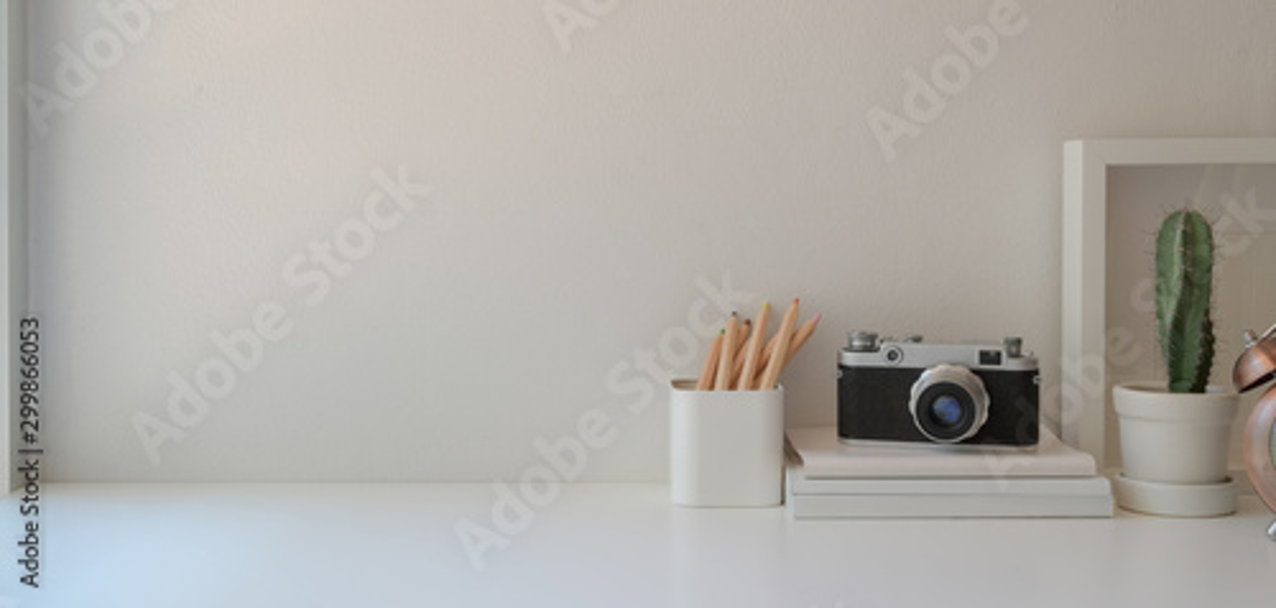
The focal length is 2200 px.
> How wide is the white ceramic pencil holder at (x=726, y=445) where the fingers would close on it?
Roughly 0.09 metres
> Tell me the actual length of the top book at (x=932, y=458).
Roughly 0.20 metres
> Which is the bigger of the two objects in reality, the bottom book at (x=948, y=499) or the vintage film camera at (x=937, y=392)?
The bottom book
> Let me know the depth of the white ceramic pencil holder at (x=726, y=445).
Roughly 1.48 metres
